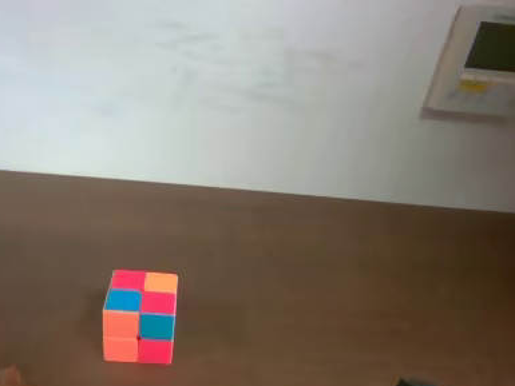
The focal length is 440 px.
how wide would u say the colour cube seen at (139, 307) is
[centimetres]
5.0 cm
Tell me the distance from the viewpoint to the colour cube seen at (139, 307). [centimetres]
30.7 cm
